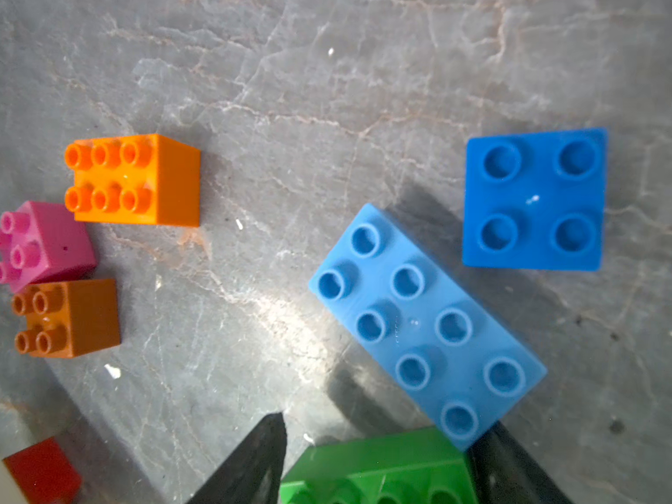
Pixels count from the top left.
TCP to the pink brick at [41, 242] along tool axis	5.8 centimetres
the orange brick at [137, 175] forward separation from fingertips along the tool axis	5.1 centimetres
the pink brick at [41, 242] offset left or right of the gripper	15.3 centimetres to the left
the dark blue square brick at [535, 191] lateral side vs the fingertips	right
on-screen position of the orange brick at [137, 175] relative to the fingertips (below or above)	above
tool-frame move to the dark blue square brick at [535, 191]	3.8 centimetres to the right / 7.0 centimetres up / 0.8 centimetres forward
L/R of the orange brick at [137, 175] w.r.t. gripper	left
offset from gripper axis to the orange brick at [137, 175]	9.4 centimetres to the left / 6.5 centimetres up
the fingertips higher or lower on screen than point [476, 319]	lower
